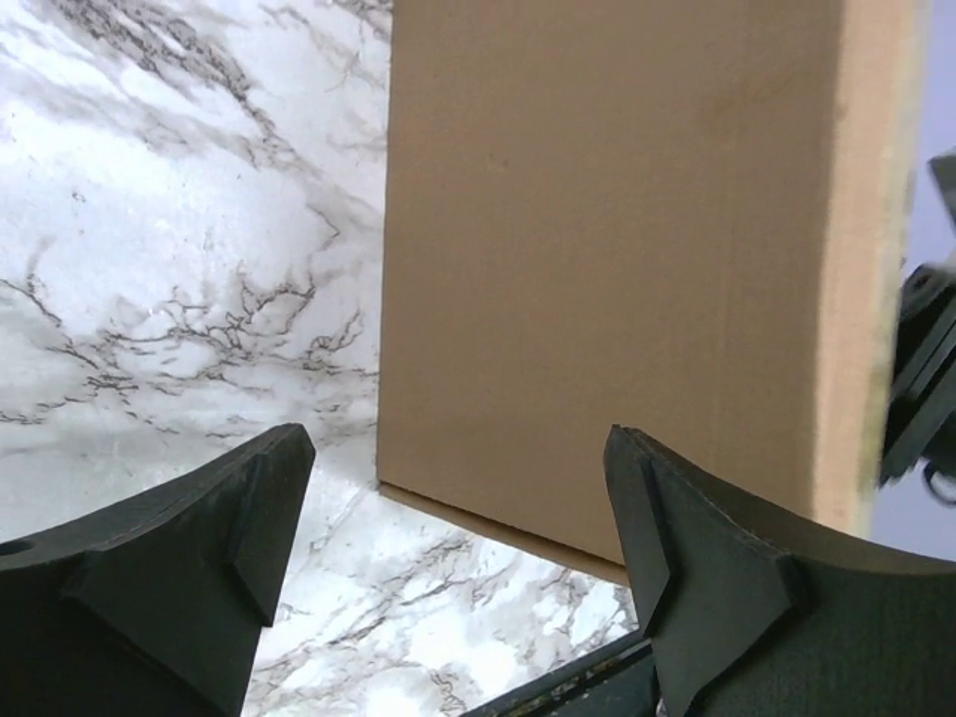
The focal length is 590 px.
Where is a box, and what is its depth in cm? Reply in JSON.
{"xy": [646, 208], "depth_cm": 17.6}
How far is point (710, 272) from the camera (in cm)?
16.4
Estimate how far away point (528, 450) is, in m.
0.211
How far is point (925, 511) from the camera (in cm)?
68.6
